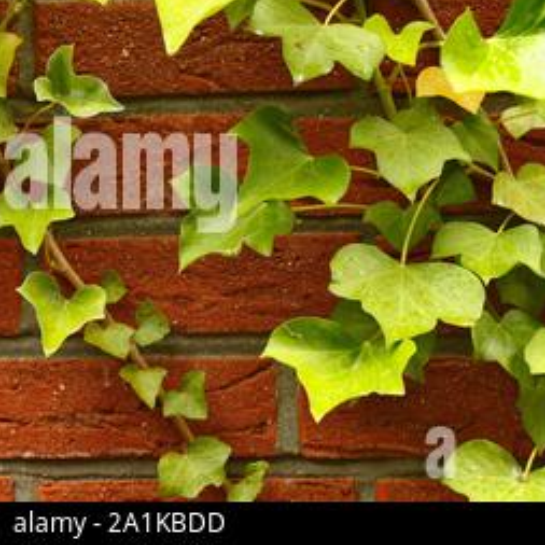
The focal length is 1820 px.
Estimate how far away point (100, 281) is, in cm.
124.4
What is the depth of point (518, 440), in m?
1.225
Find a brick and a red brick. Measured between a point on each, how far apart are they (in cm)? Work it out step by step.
Brick: at (151, 490), depth ≈ 124.7 cm
Red brick: at (104, 410), depth ≈ 124.8 cm
Difference in the image plane ≈ 6.4 cm
Depth difference = 124.8 − 124.7 = 0.1 cm
Straight-line distance = √(difference in the image plane² + depth difference²) = √(6.4² + 0.1²) = 6.4 cm
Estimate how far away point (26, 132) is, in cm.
122.7
